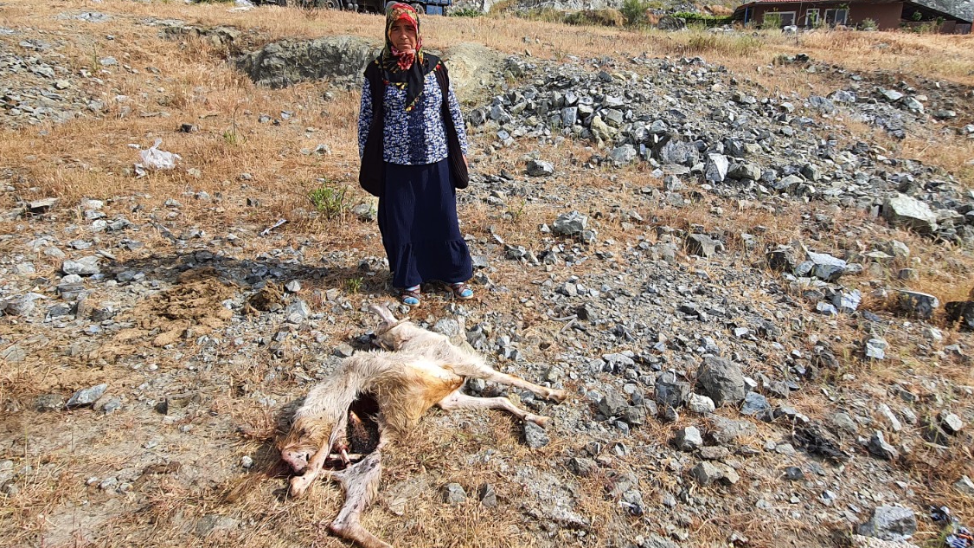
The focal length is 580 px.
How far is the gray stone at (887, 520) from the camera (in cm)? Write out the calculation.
Endpoints: (861, 524), (915, 530)
True size ≈ 18.5 cm
Apparent size = √((915 − 861)² + (530 − 524)²) = 54 px
Distance = focal length × true size ÷ apparent size = 580 × 18.5 ÷ 54 = 198.7 cm
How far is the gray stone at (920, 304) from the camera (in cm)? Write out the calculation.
Endpoints: (895, 299), (938, 306)
True size ≈ 25.5 cm
Apparent size = √((938 − 895)² + (306 − 299)²) = 44 px
Distance = focal length × true size ÷ apparent size = 580 × 25.5 ÷ 44 = 336.1 cm
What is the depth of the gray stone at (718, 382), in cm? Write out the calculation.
Endpoints: (696, 385), (746, 385)
True size ≈ 22.8 cm
Apparent size = 746 − 696 = 50 px
Distance = focal length × true size ÷ apparent size = 580 × 22.8 ÷ 50 = 264.5 cm
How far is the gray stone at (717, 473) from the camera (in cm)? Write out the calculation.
Endpoints: (691, 474), (737, 473)
True size ≈ 17.2 cm
Apparent size = √((737 − 691)² + (474 − 473)²) = 46 px
Distance = focal length × true size ÷ apparent size = 580 × 17.2 ÷ 46 = 216.9 cm
